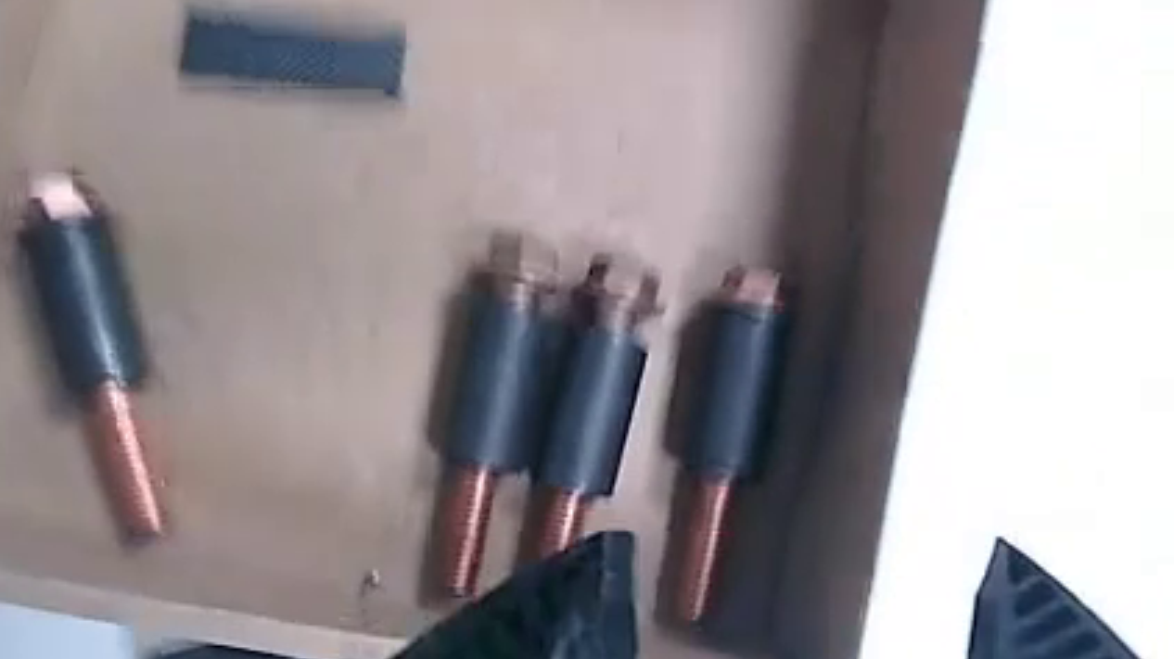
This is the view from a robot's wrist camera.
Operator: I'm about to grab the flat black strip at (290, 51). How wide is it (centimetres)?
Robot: About 1.6 centimetres, judging by the image.
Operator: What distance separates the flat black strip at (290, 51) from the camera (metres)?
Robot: Roughly 0.272 metres from the viewpoint.
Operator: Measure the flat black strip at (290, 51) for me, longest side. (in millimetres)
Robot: Around 47 millimetres, longest side.
